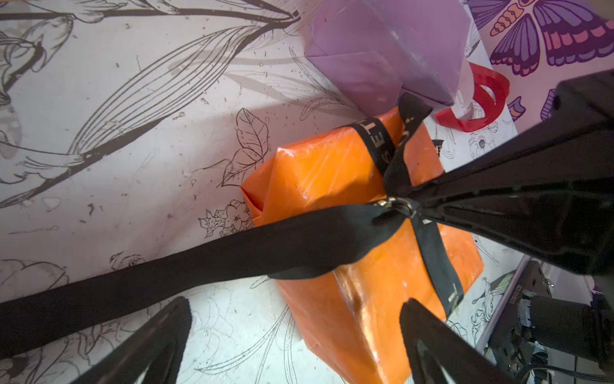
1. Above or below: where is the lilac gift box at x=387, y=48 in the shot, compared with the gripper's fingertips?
The lilac gift box at x=387, y=48 appears above the gripper's fingertips in the shot.
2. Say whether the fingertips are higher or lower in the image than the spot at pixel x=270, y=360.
The fingertips are higher in the image.
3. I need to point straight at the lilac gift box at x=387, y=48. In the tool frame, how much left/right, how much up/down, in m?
It's 0.076 m right and 0.105 m up.
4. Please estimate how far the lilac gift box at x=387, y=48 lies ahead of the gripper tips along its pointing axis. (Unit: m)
0.148 m in the pointing direction.
